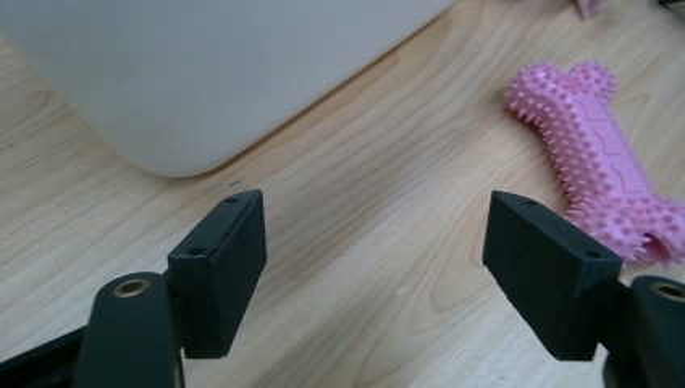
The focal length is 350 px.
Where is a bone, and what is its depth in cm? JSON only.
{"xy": [596, 165], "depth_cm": 16.4}
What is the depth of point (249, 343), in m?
0.145
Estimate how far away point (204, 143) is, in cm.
15.2
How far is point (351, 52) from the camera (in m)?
0.182
